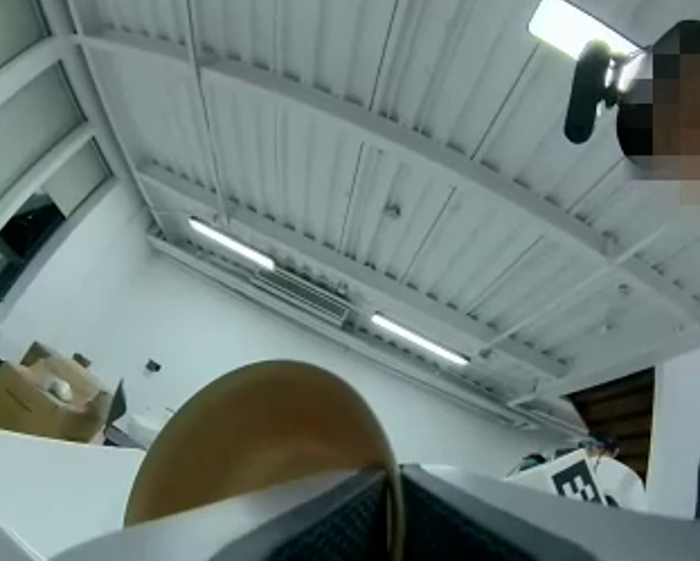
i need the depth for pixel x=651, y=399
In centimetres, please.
Approximately 259.5 centimetres
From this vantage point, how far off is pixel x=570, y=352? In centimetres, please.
Approximately 321.1 centimetres
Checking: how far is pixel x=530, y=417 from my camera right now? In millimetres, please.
Approximately 4268 millimetres
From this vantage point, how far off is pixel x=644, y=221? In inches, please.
Approximately 68.6 inches
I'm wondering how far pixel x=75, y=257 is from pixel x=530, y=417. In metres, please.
Approximately 6.346 metres
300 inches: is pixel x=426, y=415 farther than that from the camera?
No
